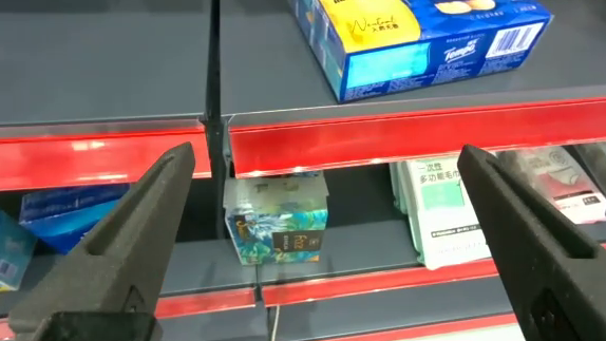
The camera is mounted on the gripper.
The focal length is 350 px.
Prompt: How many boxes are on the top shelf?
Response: There is one box on the top shelf.

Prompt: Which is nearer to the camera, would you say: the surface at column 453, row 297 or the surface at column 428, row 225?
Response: surface at column 428, row 225

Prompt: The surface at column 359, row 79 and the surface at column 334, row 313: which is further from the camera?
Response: surface at column 334, row 313

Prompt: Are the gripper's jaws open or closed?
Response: Open

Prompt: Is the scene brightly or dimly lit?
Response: Brightly lit

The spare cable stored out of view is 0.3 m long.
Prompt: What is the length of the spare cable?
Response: 0.3 m

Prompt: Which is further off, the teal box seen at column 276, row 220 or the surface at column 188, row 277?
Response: surface at column 188, row 277

